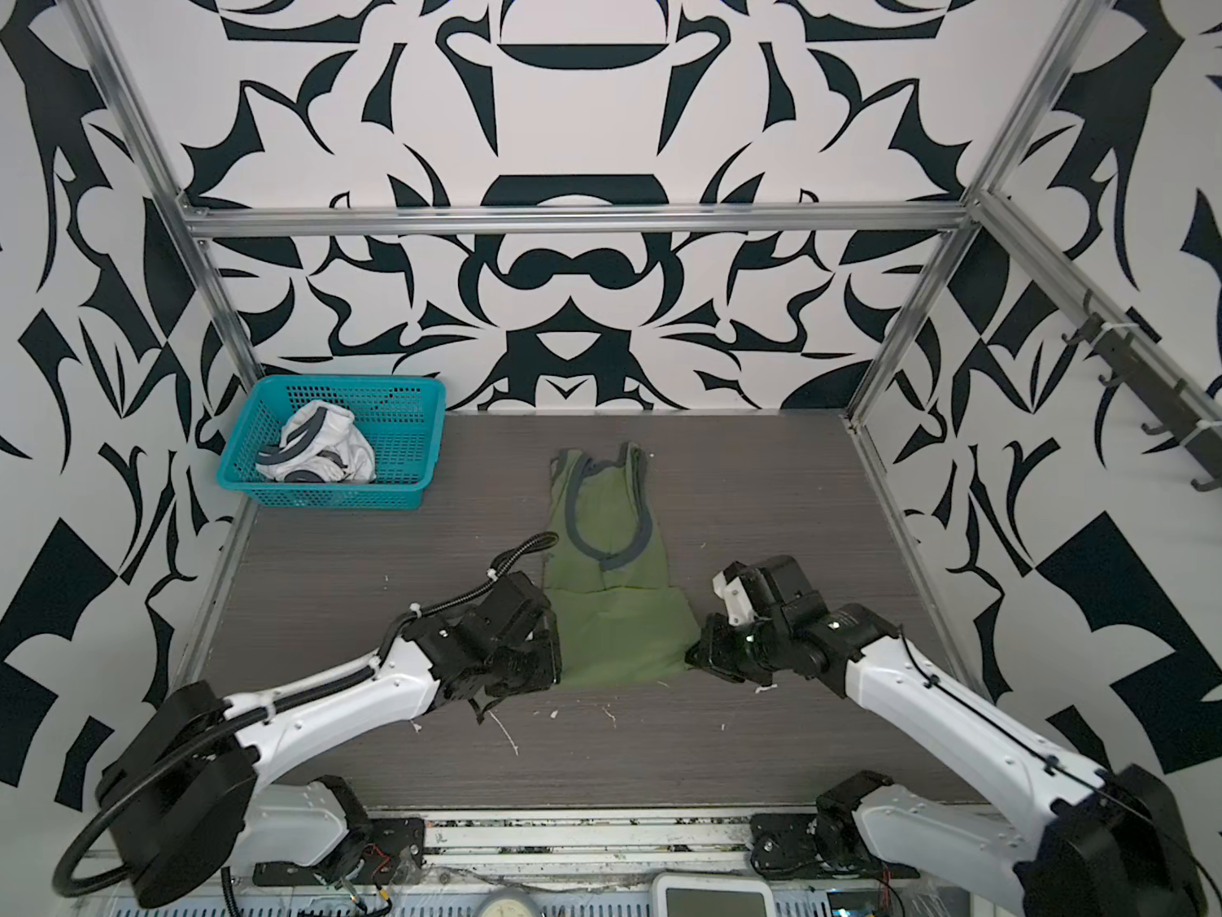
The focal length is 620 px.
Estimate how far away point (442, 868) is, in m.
0.739
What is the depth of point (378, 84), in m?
0.821
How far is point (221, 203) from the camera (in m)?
0.954
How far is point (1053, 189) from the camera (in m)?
0.816
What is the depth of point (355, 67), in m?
0.803
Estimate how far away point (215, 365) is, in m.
1.077
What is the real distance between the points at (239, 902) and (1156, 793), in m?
0.872
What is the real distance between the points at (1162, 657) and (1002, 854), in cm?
36.0
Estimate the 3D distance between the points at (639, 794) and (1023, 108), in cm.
104.5
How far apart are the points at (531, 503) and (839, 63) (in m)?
0.772
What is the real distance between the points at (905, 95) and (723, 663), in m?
0.798
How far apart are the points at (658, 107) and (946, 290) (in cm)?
57.7
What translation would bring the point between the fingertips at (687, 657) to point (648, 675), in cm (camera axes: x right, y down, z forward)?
-5.4, 2.3, -0.7
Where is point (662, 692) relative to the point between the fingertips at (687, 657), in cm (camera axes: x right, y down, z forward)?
-2.3, 6.7, 5.7
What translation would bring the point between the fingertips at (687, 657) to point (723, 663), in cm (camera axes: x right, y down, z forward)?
1.8, -2.3, -10.3
